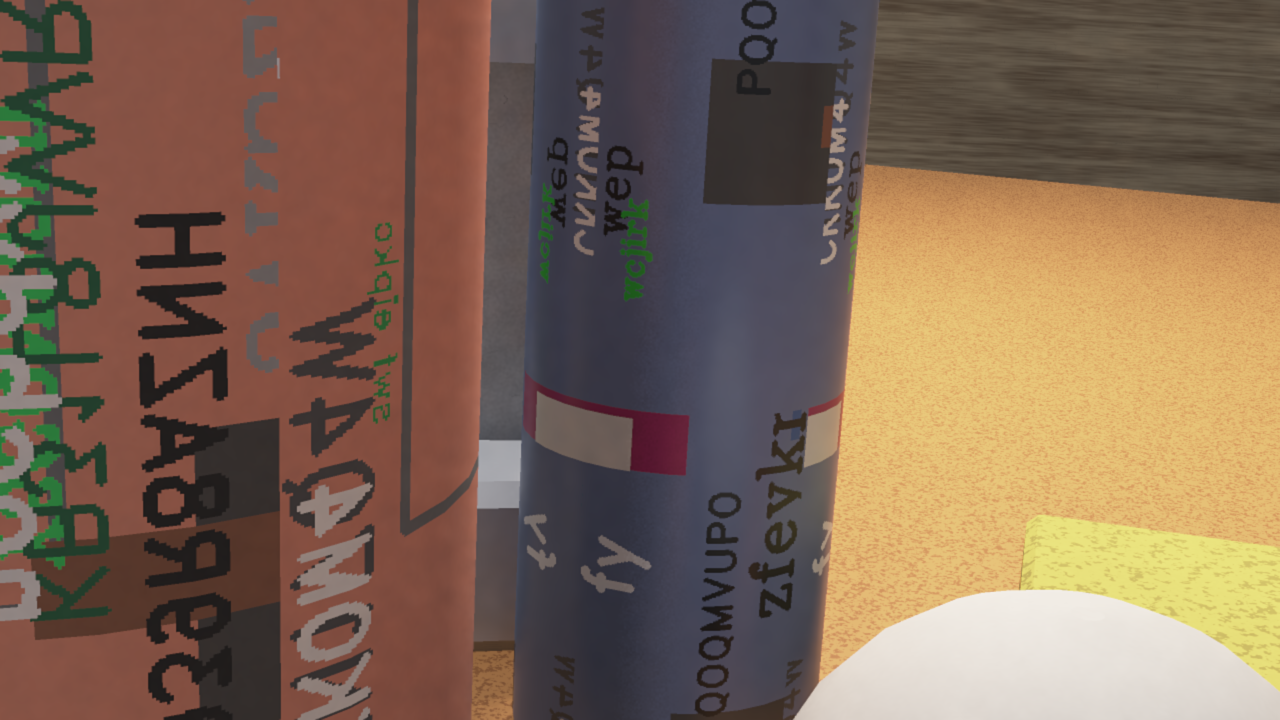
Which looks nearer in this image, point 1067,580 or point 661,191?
point 661,191

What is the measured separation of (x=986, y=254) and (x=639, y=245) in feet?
2.05

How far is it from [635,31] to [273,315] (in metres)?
0.10

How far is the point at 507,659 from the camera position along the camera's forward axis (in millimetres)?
287

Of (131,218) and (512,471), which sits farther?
(512,471)

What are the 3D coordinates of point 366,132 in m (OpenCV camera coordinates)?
(-0.023, -0.019, 0.126)

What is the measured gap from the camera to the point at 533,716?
24.4 cm

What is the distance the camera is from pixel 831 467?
9.34 inches

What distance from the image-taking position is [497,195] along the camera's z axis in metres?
0.29

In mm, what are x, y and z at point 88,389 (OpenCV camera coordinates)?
(-43, 2, 116)

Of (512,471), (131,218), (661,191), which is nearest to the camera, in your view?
(131,218)

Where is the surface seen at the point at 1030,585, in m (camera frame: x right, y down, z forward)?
(0.068, 0.039, 0.256)

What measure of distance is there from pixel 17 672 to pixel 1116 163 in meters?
2.65

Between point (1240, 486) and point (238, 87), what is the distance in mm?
371

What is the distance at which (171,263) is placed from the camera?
116 millimetres

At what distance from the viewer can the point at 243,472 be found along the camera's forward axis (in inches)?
4.89

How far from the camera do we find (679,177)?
0.693 feet

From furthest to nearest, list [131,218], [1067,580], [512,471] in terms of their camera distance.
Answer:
[512,471] → [1067,580] → [131,218]

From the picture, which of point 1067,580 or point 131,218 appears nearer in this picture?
point 131,218

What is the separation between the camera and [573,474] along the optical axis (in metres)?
0.23

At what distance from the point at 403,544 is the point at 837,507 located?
256 millimetres

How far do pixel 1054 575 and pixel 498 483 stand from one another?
0.10 m

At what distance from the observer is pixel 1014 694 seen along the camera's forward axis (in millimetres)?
142
